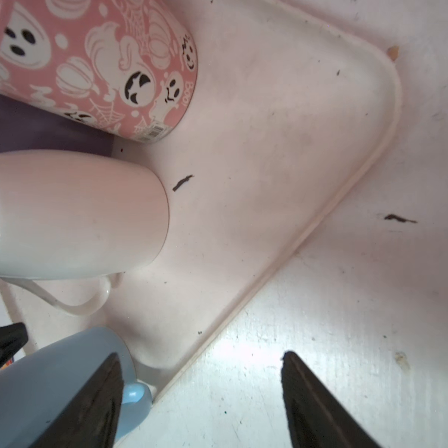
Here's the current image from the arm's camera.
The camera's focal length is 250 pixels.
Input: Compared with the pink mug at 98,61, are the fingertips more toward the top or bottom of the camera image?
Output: Bottom.
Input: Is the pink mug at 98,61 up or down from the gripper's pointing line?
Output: up
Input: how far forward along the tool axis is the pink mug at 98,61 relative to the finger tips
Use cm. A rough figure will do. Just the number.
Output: 8
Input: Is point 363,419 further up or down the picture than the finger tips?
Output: Down.
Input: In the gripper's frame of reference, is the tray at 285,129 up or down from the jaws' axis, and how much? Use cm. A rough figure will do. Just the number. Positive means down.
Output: -7
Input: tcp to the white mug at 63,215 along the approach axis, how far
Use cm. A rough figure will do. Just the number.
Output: 6
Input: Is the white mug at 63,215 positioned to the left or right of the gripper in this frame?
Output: left
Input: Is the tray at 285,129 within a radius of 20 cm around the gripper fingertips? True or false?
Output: True.
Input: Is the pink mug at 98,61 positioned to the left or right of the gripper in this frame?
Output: left
